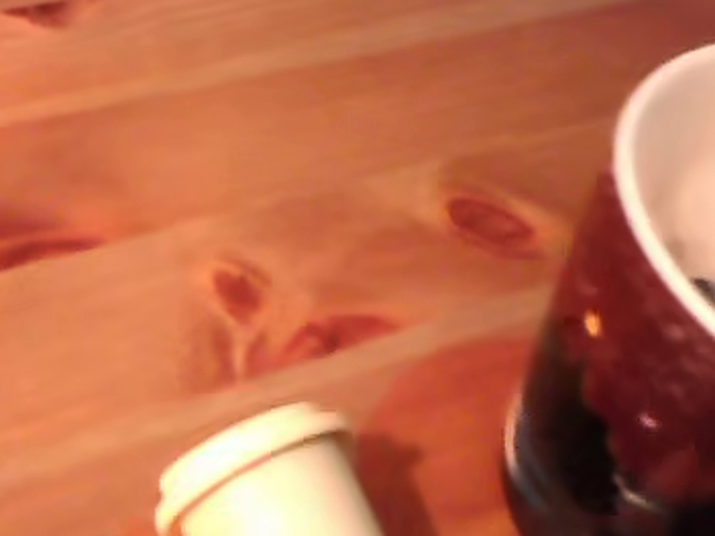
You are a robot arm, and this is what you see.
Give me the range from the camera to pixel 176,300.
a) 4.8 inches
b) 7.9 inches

b

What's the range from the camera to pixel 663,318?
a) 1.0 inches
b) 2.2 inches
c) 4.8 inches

c

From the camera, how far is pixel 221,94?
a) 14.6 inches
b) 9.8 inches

b

